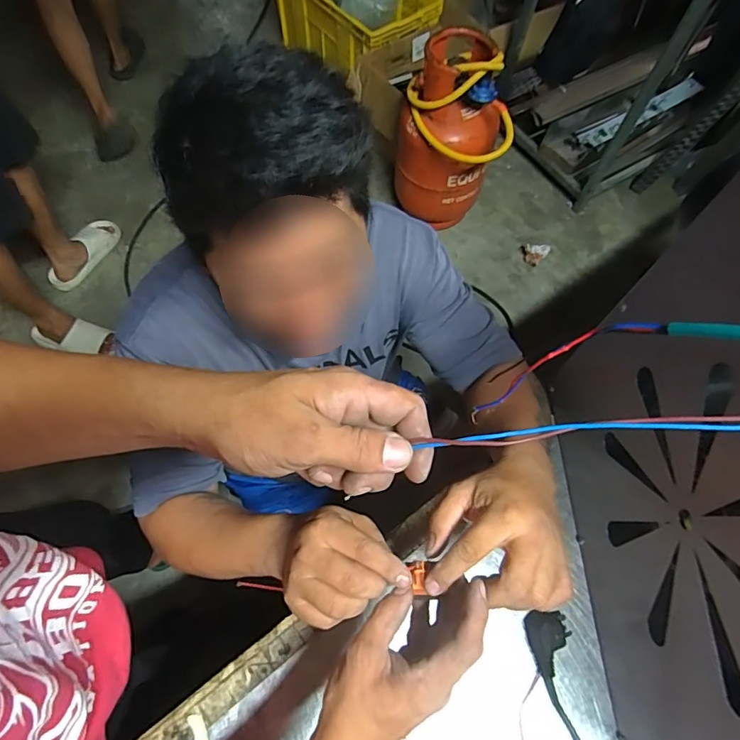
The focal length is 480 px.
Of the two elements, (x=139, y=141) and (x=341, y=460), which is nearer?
(x=341, y=460)

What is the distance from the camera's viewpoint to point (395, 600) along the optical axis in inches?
14.66

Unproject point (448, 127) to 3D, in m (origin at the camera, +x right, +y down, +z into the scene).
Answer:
(0.230, -0.710, 1.404)

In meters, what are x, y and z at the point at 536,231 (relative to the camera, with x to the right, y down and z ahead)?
(0.619, -0.516, 1.782)

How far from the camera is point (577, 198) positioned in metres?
1.813

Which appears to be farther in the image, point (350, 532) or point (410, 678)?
point (350, 532)

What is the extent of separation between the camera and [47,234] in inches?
60.97

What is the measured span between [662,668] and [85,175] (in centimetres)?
234.9

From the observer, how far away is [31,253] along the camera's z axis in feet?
5.369

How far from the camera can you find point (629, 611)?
0.508 m

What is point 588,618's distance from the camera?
1.761 feet

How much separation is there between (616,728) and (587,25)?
1430 millimetres

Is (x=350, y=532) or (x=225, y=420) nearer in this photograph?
(x=225, y=420)

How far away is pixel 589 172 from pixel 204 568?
1.986m

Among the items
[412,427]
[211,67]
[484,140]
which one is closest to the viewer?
[412,427]

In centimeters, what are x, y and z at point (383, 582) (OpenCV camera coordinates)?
(1.1, 17.0, 38.2)

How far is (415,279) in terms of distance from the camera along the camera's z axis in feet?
2.015

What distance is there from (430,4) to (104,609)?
217.1 centimetres

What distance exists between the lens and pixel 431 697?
1.062ft

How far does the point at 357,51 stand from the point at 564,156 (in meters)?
0.879

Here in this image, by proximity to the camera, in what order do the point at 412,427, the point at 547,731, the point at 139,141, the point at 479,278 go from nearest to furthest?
the point at 412,427 → the point at 547,731 → the point at 479,278 → the point at 139,141

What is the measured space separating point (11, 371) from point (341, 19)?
6.580 feet

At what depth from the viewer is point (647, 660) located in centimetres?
47.4
